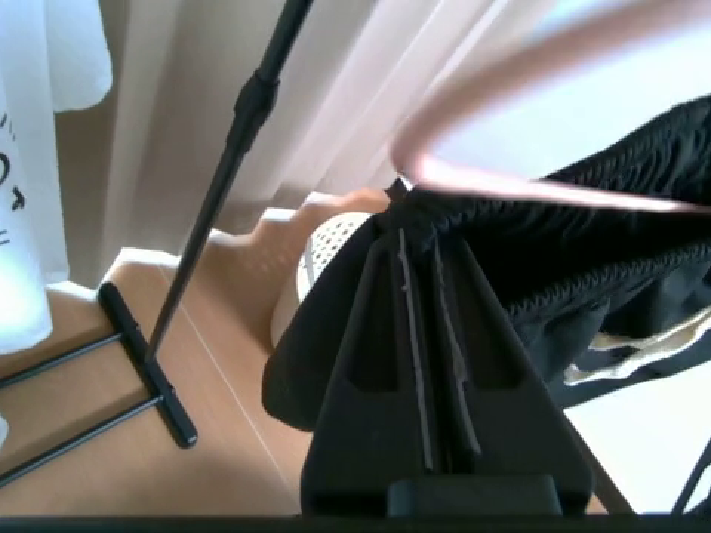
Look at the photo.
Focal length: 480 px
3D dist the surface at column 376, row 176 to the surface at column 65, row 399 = 1052mm
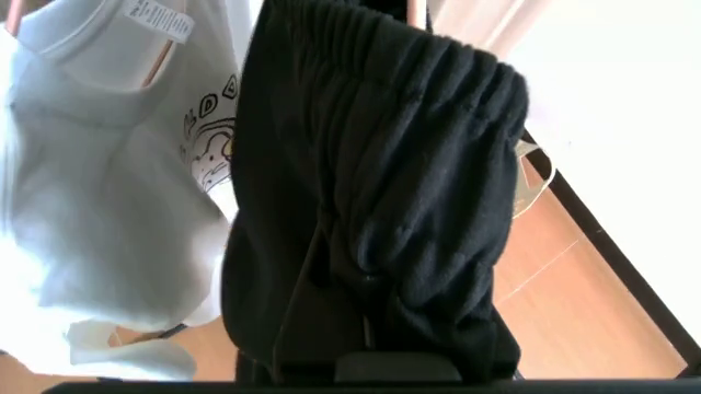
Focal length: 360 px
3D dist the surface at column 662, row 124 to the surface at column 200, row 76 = 1266mm
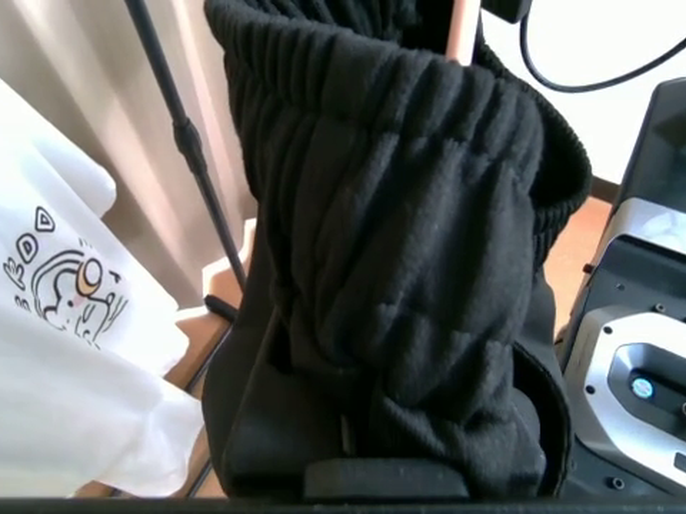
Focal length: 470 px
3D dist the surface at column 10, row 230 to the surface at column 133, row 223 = 429mm
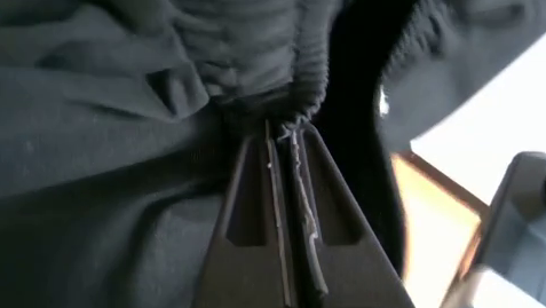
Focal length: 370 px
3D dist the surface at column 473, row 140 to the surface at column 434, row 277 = 506mm
